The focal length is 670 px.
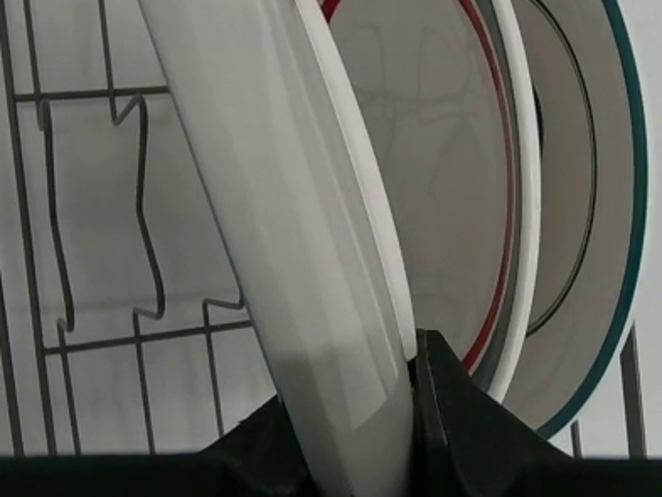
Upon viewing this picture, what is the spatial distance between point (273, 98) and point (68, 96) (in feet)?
0.890

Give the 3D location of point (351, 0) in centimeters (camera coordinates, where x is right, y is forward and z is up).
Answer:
(0.7, 22.2, 8.3)

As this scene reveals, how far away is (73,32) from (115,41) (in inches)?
0.73

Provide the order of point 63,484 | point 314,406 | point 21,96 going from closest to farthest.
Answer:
point 63,484
point 314,406
point 21,96

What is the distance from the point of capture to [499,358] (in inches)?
6.21

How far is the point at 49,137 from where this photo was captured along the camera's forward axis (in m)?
0.313

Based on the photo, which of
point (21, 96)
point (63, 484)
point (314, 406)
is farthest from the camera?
point (21, 96)

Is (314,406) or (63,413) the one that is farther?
(63,413)

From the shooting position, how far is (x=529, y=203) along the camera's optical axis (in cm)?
14.7

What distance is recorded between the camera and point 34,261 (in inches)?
12.34

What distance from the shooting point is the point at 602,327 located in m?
0.167

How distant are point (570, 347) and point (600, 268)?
0.080 feet

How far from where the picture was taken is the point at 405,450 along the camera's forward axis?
8.8 cm

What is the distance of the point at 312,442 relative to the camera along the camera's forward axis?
7.9cm

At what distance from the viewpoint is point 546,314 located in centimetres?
18.7

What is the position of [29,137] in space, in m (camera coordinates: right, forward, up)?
(-0.136, 0.313, 0.050)

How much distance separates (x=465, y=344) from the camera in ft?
0.565

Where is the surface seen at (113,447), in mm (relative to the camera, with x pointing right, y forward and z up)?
(-100, 319, -93)

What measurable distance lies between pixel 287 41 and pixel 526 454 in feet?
0.181

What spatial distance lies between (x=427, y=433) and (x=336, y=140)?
0.131 feet

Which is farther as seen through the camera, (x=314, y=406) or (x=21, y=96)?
(x=21, y=96)

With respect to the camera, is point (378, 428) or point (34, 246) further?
point (34, 246)

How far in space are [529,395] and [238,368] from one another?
0.562 feet
